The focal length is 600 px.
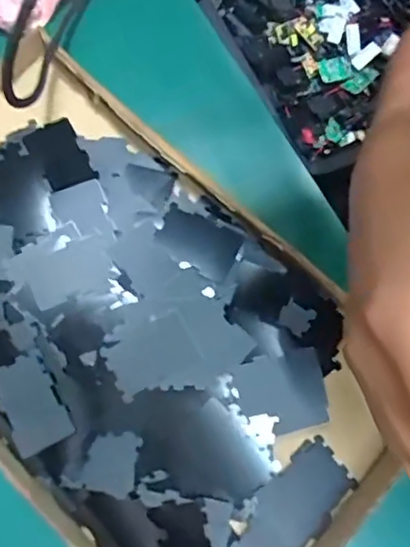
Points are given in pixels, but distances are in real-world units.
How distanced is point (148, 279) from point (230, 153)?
113 millimetres

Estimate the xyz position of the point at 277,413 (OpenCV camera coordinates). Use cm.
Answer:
(4.0, 7.8, 36.3)

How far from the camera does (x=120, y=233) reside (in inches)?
14.95

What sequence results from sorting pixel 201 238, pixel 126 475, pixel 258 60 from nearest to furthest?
pixel 126 475, pixel 201 238, pixel 258 60

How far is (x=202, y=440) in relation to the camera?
14.05 inches

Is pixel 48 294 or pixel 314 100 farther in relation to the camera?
pixel 314 100

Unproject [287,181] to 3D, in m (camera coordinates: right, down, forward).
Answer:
(0.056, -0.065, 0.420)

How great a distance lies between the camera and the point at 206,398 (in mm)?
359

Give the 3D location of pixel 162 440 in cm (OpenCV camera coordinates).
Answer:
(-2.6, 9.4, 35.4)

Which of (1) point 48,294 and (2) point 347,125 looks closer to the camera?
(1) point 48,294

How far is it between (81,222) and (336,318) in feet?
0.546

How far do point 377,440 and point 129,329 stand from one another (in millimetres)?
158

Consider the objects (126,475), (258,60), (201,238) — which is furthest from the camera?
(258,60)

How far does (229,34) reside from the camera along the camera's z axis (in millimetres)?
873

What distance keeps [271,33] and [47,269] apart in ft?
2.195

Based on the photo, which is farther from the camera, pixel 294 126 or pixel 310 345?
pixel 294 126

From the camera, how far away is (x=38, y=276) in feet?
1.203

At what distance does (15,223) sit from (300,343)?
19.0 centimetres

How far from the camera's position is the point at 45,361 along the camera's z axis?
1.164 feet

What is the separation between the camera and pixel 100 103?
0.393 meters

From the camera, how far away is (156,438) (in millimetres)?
354

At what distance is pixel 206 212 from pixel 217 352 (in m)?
0.092

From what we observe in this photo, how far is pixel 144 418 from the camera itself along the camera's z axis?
1.163ft
